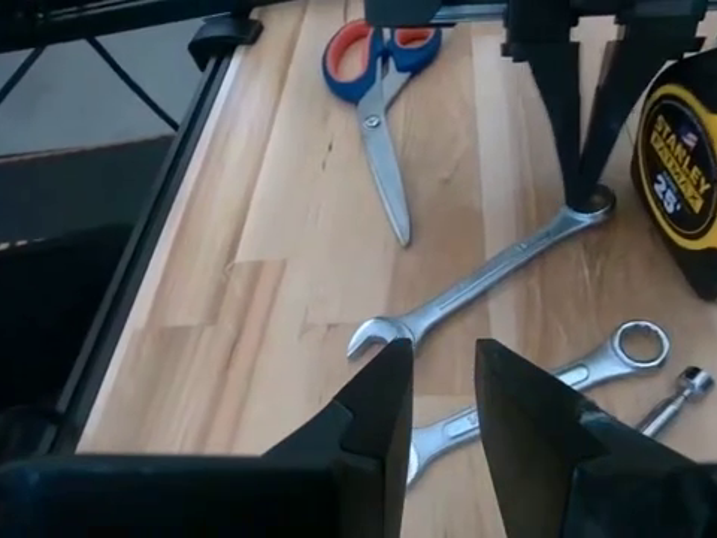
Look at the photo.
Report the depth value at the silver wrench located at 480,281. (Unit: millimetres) I'd estimate 215 mm.
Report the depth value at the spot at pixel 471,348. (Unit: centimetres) About 20.1 cm from the camera.
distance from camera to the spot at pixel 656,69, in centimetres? 17.6 cm, roughly.
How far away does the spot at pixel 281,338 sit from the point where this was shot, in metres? The depth is 0.229 m.
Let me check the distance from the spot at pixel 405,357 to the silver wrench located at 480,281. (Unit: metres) It's about 0.131 m.
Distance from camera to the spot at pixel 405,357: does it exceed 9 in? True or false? False.
